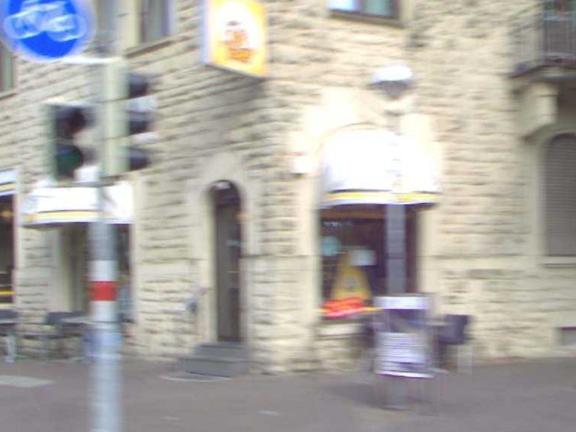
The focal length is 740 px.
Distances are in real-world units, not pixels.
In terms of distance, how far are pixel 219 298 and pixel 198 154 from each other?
7.20 feet

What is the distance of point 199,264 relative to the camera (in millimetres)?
11836

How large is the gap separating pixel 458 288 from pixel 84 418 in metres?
5.91

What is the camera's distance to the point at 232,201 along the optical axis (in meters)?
12.0

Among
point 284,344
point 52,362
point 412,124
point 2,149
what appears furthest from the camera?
point 2,149

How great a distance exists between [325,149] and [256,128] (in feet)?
3.46

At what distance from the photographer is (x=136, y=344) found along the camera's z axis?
1289cm

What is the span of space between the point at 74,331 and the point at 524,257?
7836 millimetres

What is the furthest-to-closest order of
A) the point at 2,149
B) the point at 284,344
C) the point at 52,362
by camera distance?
1. the point at 2,149
2. the point at 52,362
3. the point at 284,344

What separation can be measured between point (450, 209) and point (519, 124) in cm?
186

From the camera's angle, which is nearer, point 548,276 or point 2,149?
point 548,276

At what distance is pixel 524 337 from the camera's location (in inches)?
456

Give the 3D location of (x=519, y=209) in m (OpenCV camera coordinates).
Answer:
(3.80, -0.12, 11.80)

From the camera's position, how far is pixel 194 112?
12.1 m

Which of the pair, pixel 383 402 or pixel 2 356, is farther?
pixel 2 356

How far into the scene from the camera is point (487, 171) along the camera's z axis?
38.5ft

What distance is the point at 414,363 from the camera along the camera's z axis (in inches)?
311

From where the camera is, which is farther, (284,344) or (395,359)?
(284,344)

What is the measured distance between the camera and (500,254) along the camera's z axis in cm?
1171

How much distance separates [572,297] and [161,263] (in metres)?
6.83

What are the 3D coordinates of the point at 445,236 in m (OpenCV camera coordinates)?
(2.49, 0.29, 11.50)

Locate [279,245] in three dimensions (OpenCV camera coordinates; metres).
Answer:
(-0.09, 0.41, 10.73)

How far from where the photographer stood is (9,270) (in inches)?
695
